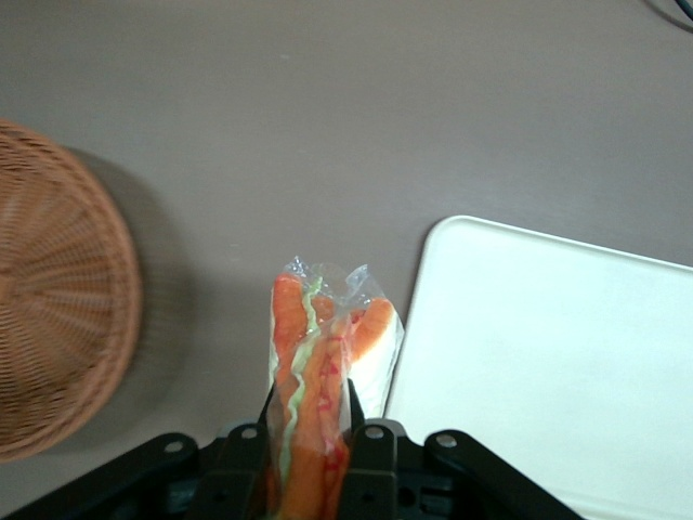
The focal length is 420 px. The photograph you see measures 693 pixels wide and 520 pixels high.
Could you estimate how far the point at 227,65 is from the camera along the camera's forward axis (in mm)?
392

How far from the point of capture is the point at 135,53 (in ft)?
1.275

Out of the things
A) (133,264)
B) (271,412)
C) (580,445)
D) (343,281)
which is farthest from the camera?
(580,445)

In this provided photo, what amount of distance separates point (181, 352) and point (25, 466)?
0.615 feet

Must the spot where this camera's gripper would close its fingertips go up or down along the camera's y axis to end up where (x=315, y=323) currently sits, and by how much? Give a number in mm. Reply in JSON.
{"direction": "up", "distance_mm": 30}

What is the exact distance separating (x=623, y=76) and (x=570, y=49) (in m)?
0.058

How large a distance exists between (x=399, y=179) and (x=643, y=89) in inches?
9.95

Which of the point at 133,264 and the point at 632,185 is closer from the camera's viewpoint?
the point at 133,264

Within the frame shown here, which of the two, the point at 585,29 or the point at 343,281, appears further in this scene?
the point at 585,29

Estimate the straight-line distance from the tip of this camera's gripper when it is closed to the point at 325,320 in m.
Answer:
0.031

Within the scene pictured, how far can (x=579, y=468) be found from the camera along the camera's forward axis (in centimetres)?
42.0

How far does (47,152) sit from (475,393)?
435 millimetres

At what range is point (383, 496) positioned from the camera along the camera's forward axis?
8.5 centimetres

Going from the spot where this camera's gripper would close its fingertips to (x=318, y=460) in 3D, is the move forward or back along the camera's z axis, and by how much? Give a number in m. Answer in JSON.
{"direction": "back", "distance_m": 0.060}

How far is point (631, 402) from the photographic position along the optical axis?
41.9cm

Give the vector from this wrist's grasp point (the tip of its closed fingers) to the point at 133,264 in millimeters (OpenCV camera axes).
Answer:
(-167, -53, 183)

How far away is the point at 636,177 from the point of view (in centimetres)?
40.8

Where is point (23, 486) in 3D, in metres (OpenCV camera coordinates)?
(-0.317, 0.215, 0.408)

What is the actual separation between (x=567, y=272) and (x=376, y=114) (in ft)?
0.793

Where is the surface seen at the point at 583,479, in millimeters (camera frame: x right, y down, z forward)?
(236, 216, 421)

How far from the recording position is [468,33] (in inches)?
15.62

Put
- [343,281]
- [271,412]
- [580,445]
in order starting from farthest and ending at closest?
[580,445]
[343,281]
[271,412]

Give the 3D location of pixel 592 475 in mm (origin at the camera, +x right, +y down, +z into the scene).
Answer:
(246, 211, 421)

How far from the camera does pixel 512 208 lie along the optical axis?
0.407m

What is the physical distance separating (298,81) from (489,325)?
0.297 m

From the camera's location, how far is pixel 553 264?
0.409 metres

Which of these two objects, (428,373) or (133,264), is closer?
(133,264)
